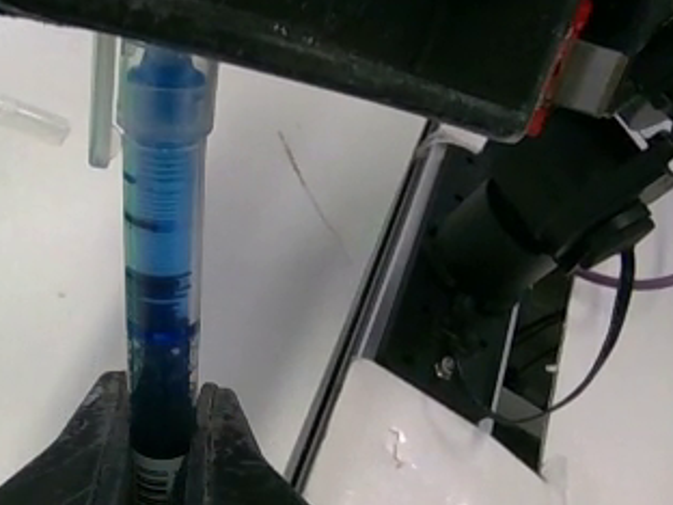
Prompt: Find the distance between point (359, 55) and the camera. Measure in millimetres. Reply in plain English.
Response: From where the picture was taken, point (359, 55) is about 104 millimetres away.

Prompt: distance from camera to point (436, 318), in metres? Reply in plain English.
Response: Looking through the camera, point (436, 318) is about 0.497 metres away.

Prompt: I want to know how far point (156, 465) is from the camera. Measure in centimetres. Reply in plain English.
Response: Point (156, 465) is at a depth of 11.5 centimetres.

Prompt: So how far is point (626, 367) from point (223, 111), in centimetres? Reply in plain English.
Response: Between point (626, 367) and point (223, 111), the distance is 30.6 centimetres.

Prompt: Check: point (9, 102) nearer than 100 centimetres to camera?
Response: Yep

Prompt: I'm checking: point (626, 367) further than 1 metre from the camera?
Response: Nope

